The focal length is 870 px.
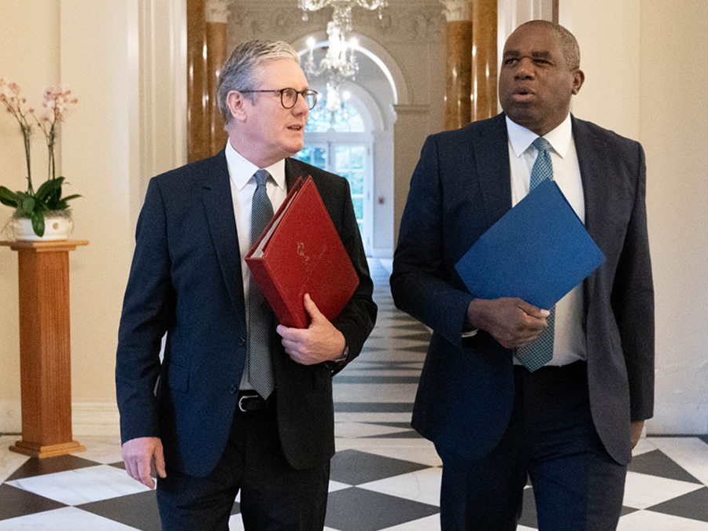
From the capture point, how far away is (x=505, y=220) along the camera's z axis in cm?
188

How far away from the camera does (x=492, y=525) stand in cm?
207

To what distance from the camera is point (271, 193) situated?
80.7 inches

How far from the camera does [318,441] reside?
1953mm

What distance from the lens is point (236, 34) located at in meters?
16.1

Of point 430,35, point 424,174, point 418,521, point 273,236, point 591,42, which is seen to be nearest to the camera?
point 273,236

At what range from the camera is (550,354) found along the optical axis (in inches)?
78.2

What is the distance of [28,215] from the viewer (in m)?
5.02

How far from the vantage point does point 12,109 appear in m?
5.19

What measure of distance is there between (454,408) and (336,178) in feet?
2.06

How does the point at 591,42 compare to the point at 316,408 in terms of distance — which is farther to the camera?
the point at 591,42

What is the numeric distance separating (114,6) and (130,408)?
13.5 ft

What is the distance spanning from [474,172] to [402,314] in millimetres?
10687

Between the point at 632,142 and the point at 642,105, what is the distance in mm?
3455

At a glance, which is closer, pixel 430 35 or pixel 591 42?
pixel 591 42

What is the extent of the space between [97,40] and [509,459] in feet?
14.1

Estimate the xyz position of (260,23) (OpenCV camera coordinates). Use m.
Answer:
(-1.74, -4.52, 16.41)

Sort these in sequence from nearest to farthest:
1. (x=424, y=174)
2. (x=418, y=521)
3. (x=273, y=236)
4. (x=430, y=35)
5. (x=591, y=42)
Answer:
1. (x=273, y=236)
2. (x=424, y=174)
3. (x=418, y=521)
4. (x=591, y=42)
5. (x=430, y=35)

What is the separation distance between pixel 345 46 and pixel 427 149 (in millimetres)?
11318

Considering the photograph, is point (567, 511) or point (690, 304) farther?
point (690, 304)

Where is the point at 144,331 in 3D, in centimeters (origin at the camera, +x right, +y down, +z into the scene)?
(-47, 15, 196)

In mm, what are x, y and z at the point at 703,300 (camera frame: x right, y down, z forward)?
(2196, 218, 5392)

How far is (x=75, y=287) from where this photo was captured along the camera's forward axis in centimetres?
549
